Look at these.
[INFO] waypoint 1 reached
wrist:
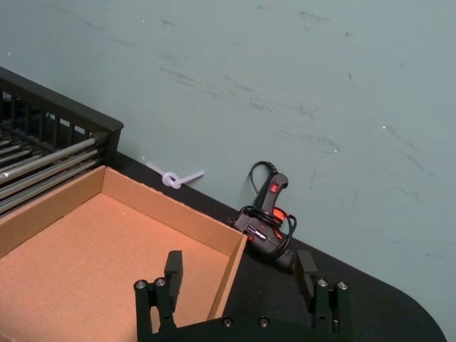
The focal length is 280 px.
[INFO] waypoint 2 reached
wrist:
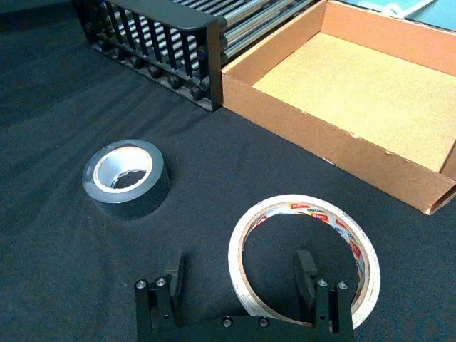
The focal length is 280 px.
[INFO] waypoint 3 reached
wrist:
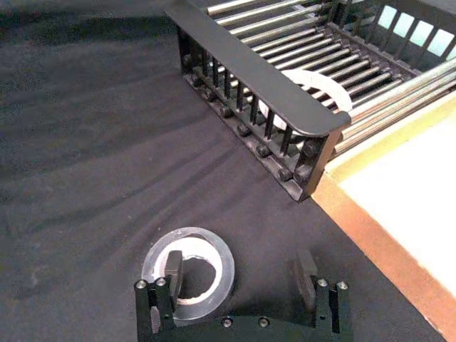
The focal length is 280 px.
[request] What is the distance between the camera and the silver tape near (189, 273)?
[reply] 200 millimeters
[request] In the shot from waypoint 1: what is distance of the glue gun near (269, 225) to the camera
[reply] 359 millimeters
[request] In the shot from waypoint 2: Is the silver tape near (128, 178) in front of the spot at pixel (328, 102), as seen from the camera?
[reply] Yes
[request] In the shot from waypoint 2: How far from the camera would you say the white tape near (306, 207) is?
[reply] 201 millimeters
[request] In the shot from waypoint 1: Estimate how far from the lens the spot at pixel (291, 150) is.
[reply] 384 millimeters
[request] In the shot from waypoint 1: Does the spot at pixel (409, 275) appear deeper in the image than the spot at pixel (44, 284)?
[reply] Yes
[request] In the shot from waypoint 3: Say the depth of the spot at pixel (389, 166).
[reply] 259 millimeters
